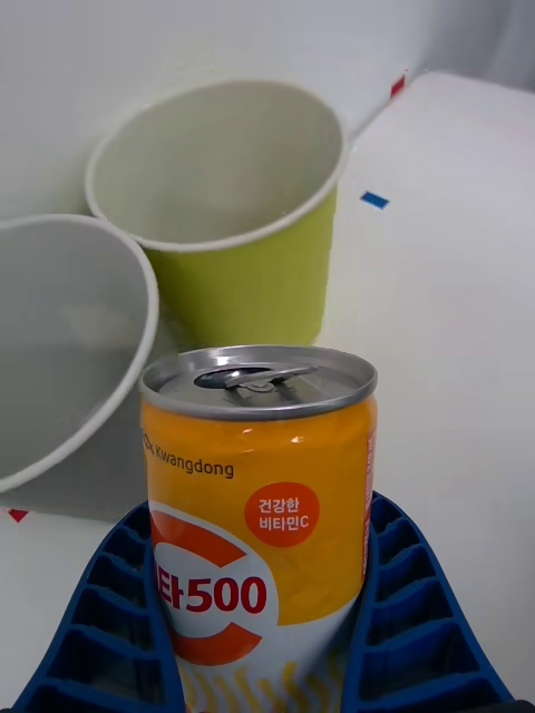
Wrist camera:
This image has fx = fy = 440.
### What depth would a depth sensor at the camera report for the can seen at 260,490?
Options: 4.5 centimeters | 8.1 centimeters | 26.6 centimeters | 14.7 centimeters
8.1 centimeters

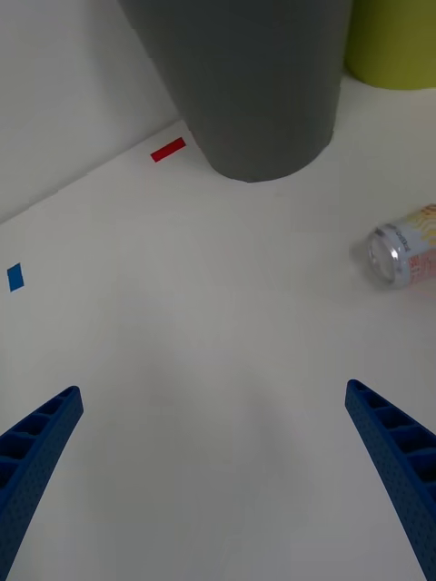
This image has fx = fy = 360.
### What depth would a depth sensor at the camera report for the spot at pixel 145,241?
Options: 40.2 centimeters | 24.5 centimeters
40.2 centimeters

